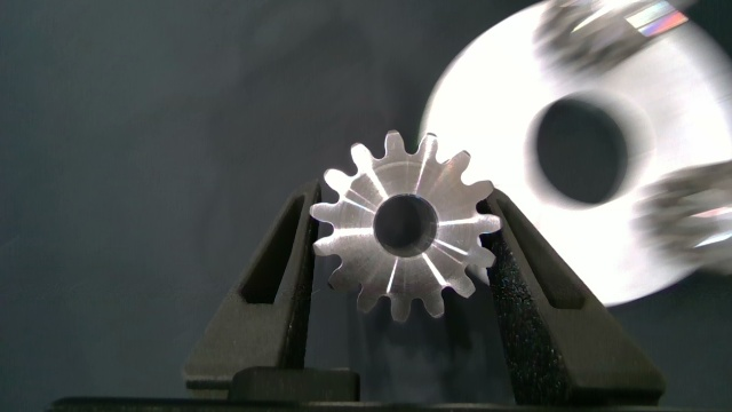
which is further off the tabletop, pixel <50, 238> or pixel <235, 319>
Pixel <235, 319>.

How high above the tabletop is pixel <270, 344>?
10.9 centimeters.

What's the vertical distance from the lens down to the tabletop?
17.7 centimeters.

